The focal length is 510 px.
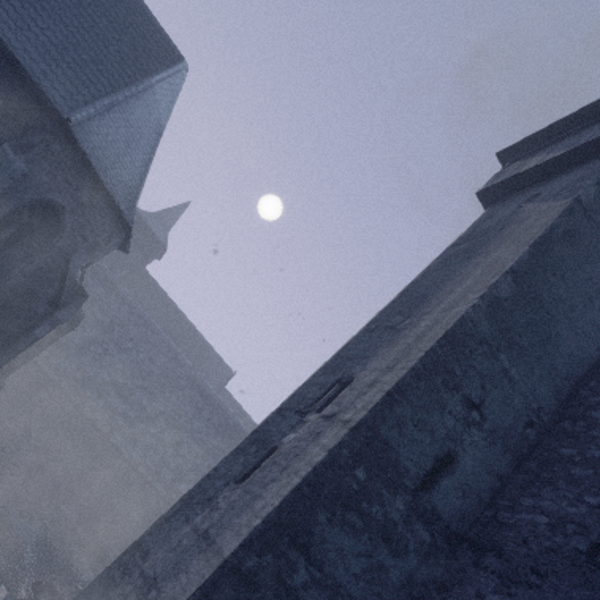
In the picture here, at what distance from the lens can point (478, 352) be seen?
7.54 m

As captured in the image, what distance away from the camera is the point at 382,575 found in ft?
20.9

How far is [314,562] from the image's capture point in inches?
238

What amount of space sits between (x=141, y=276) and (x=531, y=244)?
39368mm

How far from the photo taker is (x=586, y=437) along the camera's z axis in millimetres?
7243

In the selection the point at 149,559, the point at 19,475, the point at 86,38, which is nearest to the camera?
the point at 149,559

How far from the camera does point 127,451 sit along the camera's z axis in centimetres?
2391

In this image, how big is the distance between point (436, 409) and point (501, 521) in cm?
182

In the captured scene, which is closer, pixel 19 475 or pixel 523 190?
pixel 523 190

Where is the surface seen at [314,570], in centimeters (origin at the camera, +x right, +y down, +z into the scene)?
(18, 347, 602)

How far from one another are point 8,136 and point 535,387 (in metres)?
11.4

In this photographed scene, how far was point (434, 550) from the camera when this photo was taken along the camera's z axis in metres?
6.74

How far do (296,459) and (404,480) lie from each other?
152cm

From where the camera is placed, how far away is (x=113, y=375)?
2617cm

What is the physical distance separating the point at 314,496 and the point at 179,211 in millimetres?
42471

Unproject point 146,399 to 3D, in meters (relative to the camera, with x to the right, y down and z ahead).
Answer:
(-8.40, 5.58, 27.05)

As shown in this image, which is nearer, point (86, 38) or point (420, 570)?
point (420, 570)

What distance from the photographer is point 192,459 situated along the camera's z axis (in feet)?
88.8

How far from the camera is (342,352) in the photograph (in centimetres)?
997

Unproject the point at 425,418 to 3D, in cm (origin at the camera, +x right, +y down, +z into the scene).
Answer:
(176, 171, 700)

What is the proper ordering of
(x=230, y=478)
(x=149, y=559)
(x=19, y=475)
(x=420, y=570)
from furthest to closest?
(x=19, y=475)
(x=230, y=478)
(x=149, y=559)
(x=420, y=570)

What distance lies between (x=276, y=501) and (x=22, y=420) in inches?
818

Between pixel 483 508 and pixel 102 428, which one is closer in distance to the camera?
pixel 483 508
